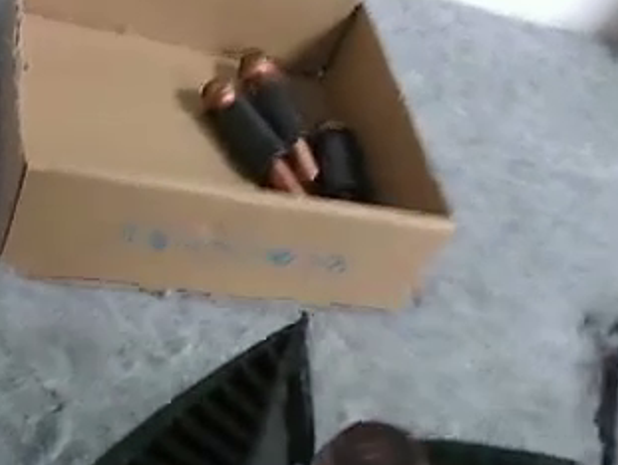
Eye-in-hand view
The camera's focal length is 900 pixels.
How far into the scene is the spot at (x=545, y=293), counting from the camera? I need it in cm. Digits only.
41.6
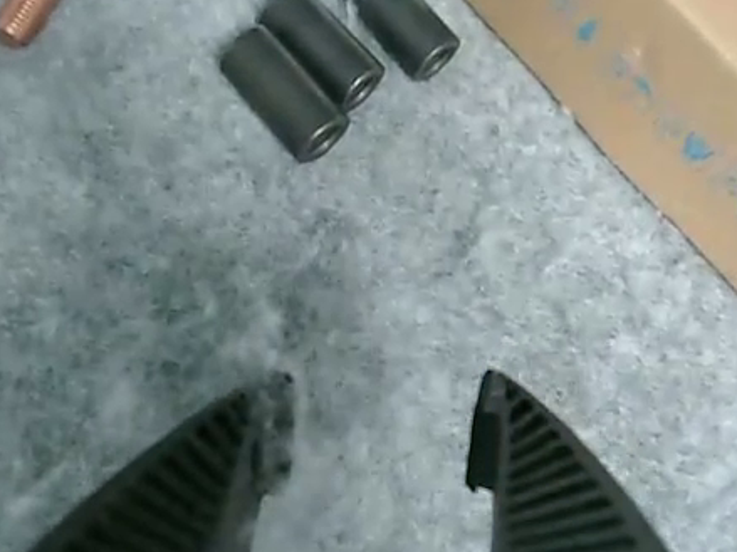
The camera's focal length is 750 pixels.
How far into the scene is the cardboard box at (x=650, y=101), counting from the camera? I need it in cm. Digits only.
21.5
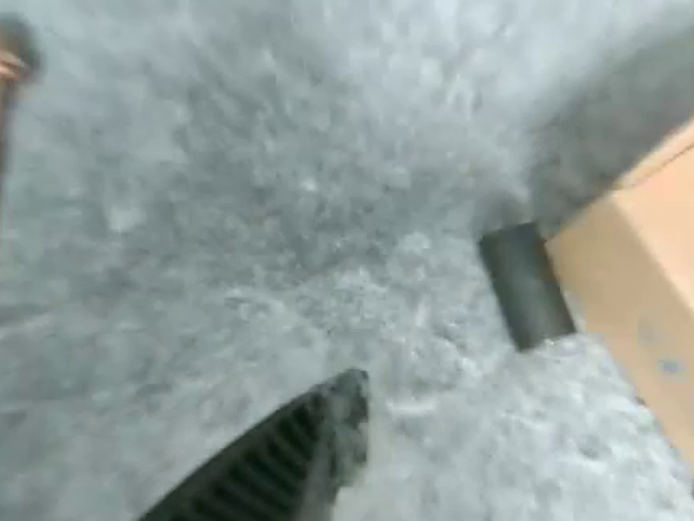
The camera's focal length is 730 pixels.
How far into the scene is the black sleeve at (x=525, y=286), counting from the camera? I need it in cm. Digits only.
19.8
